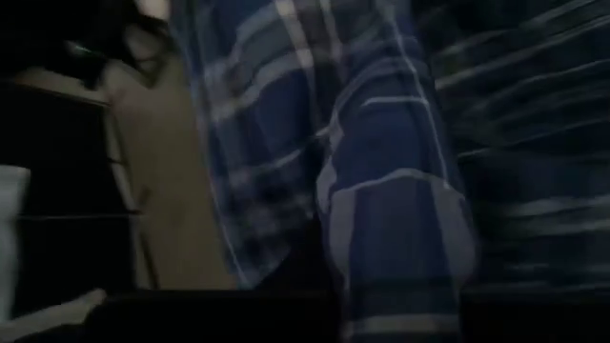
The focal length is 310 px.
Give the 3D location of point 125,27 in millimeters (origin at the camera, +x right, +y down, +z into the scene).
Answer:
(-315, -255, 536)

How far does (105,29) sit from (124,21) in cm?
3.7

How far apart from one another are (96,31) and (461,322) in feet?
2.251

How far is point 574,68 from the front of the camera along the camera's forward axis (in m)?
0.170

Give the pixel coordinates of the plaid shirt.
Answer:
(396, 252)

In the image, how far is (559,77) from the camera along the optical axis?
17.4cm

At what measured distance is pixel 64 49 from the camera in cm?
53.5

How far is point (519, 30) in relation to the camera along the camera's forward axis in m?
0.184

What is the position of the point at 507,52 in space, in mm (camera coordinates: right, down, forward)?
(123, -73, 187)

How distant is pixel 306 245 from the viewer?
0.079 metres

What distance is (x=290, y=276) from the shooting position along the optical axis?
6.3cm

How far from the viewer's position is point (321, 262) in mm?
69

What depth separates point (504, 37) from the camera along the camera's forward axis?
187 millimetres
